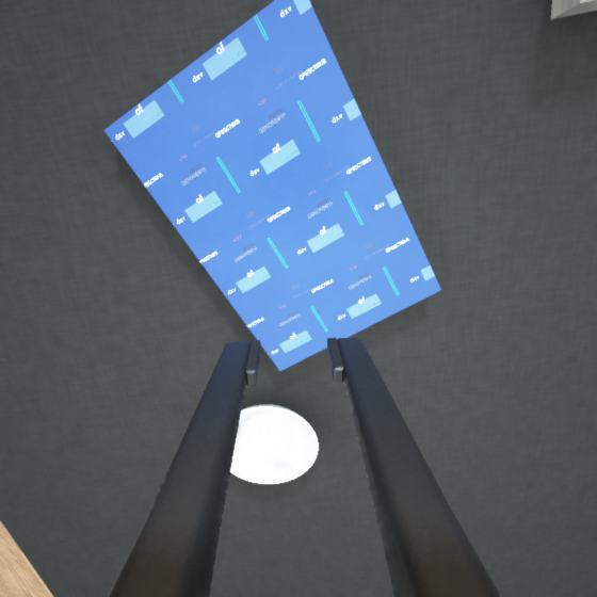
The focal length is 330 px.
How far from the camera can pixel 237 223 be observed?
260 millimetres

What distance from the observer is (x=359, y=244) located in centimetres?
26.7

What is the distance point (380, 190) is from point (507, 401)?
266mm

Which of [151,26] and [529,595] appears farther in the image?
[529,595]

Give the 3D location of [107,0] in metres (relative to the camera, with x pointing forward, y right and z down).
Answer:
(0.220, -0.127, -0.198)

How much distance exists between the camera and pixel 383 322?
0.313m

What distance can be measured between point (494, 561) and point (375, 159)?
55.0 centimetres

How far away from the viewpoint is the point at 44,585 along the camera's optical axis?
1.601 metres

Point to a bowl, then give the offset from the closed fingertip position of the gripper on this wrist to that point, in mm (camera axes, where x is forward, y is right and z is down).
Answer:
(273,445), offset (273, -26, 149)

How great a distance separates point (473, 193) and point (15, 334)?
43.2 centimetres

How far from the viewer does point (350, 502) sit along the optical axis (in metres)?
0.408

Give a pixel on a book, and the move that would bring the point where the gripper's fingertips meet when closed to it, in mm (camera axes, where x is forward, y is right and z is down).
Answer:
(278, 186), offset (157, -14, -98)

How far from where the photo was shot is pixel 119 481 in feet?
1.287

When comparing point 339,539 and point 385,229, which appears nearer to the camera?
point 385,229

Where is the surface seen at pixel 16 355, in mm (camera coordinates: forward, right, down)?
(325, -277, 56)

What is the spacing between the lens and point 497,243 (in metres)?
0.284

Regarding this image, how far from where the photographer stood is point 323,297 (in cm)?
28.5

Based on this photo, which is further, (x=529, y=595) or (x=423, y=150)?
(x=529, y=595)

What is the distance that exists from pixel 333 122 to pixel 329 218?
0.066 metres
